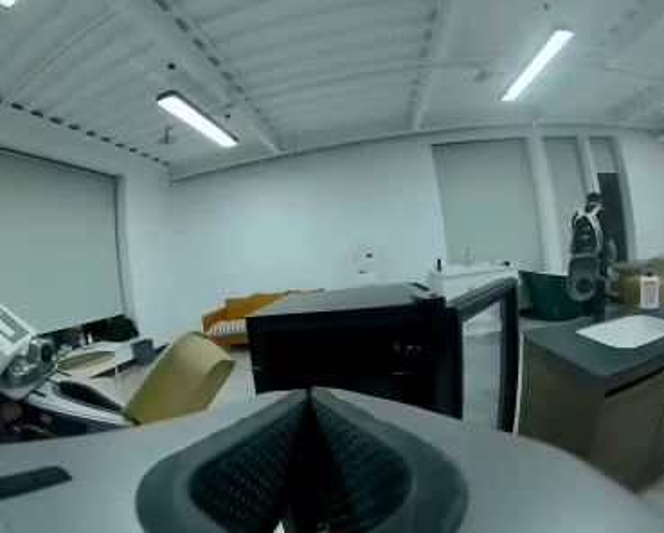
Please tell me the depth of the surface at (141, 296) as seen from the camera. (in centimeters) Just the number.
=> 329.6
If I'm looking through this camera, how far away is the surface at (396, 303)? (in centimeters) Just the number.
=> 51.6
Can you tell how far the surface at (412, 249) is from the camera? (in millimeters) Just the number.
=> 3542
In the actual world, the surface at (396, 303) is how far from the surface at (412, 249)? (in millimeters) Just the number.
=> 3186
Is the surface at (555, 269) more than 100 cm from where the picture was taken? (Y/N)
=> Y.
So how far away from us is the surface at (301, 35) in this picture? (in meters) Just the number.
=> 1.740
